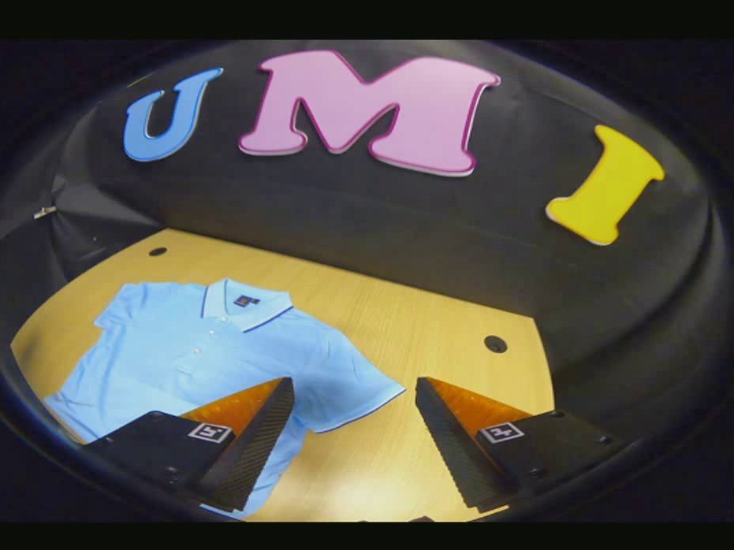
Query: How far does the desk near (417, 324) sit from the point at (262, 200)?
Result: 41.1 cm
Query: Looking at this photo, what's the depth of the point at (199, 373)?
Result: 22.9 cm
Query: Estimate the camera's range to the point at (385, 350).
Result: 36.7 cm
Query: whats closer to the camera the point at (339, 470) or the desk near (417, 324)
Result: The point at (339, 470)
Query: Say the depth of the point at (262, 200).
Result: 42.4 cm
